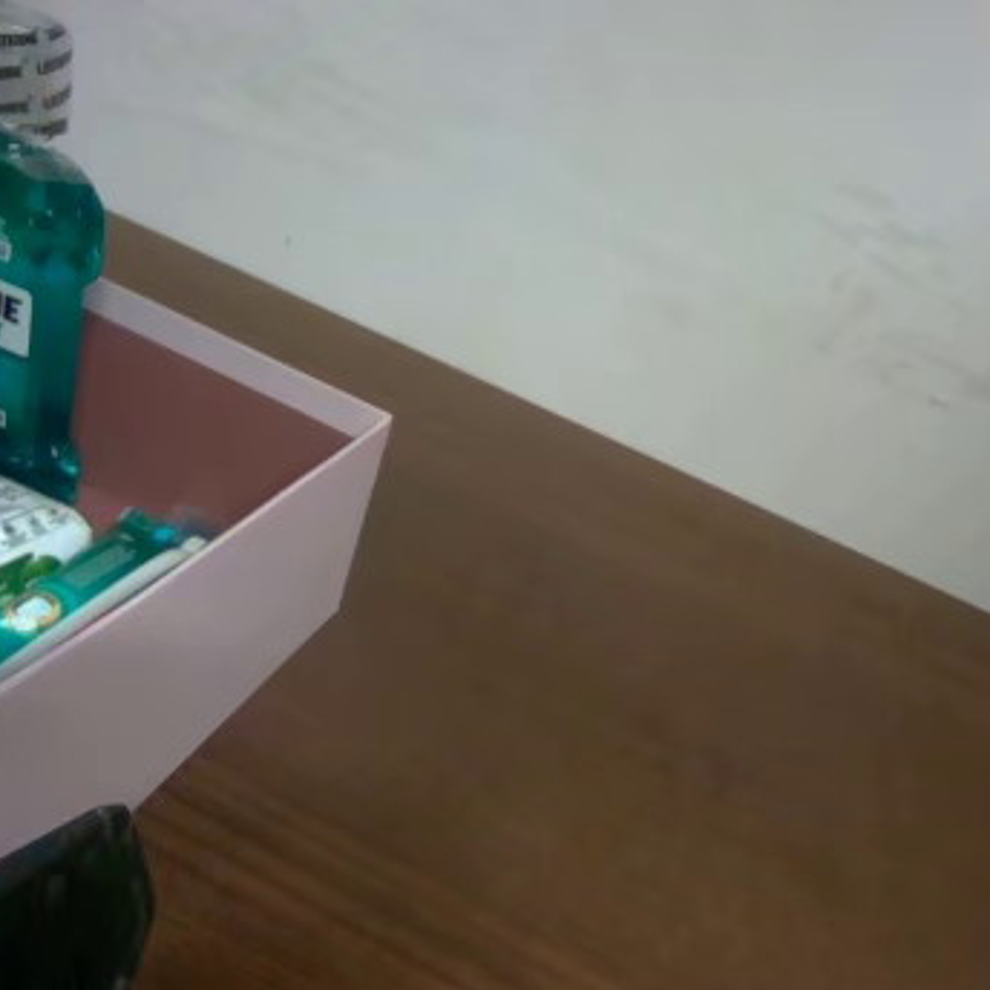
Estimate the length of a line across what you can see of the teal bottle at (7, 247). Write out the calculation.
Real size ≈ 12.2 cm
Edges: (5, 472), (9, 124)
Size in the image = √((9 − 5)² + (472 − 124)²) = 348 px
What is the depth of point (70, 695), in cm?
21.0
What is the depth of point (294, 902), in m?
0.267
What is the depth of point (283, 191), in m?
0.625
